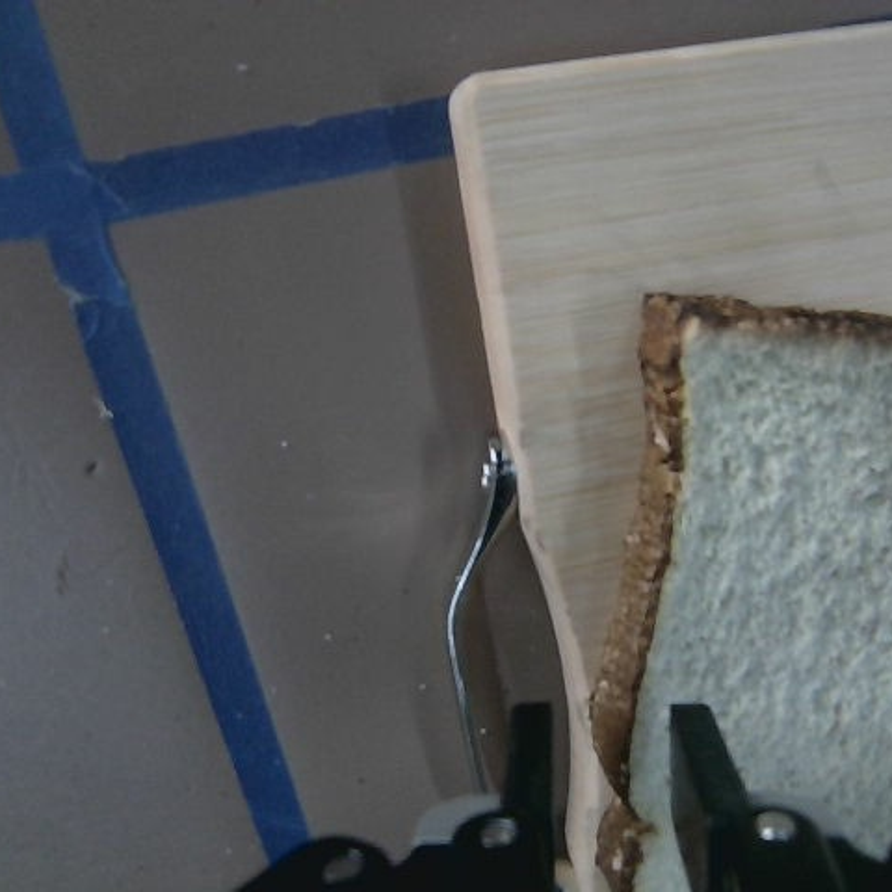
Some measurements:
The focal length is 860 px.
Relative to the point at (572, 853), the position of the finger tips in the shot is higher.
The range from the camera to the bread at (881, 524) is 6.2 inches.
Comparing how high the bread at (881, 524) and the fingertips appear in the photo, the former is higher.
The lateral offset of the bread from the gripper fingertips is 1.9 inches to the right.
